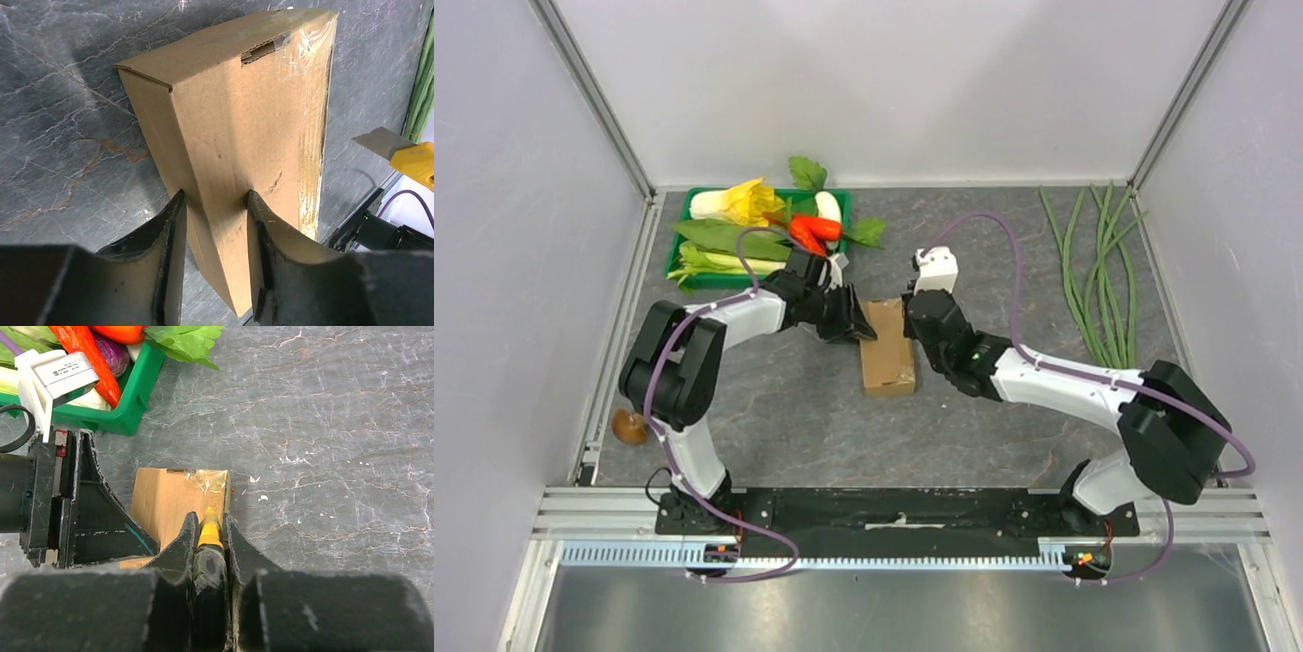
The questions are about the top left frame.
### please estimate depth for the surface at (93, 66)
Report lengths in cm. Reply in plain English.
Relative to the camera, the surface at (93, 66) sits at a depth of 11.4 cm.

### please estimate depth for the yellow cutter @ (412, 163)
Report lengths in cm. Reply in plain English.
Relative to the camera, the yellow cutter @ (412, 163) sits at a depth of 12.5 cm.

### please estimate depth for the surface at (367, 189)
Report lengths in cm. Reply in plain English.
Relative to the camera, the surface at (367, 189) sits at a depth of 50.4 cm.

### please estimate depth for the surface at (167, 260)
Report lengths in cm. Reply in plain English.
Relative to the camera, the surface at (167, 260) sits at a depth of 8.5 cm.

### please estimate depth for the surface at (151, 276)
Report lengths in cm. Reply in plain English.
Relative to the camera, the surface at (151, 276) sits at a depth of 6.7 cm.

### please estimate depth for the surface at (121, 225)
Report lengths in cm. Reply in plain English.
Relative to the camera, the surface at (121, 225) sits at a depth of 15.6 cm.

